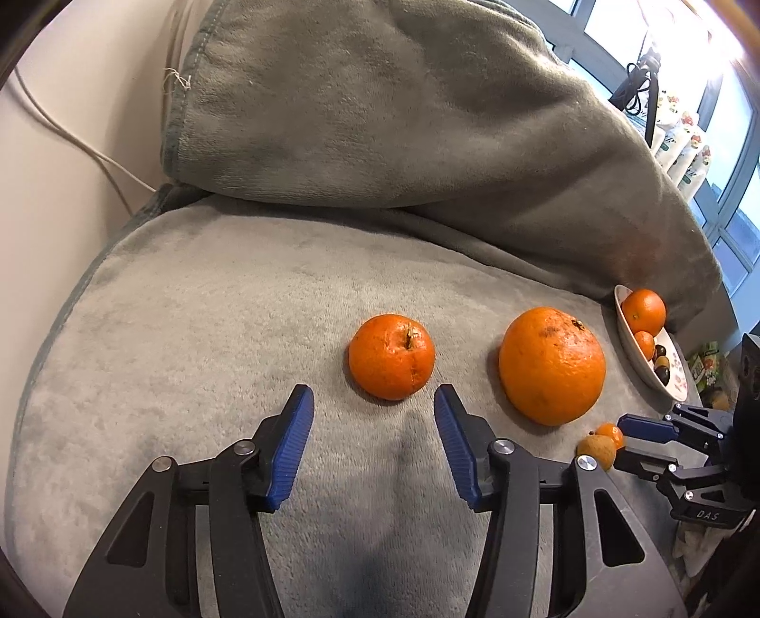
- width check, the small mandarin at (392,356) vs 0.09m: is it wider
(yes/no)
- no
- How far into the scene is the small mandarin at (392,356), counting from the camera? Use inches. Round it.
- 5in
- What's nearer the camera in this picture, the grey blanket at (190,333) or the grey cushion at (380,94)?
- the grey blanket
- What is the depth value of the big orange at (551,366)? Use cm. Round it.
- 13cm
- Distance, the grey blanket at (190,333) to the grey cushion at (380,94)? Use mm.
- 182mm
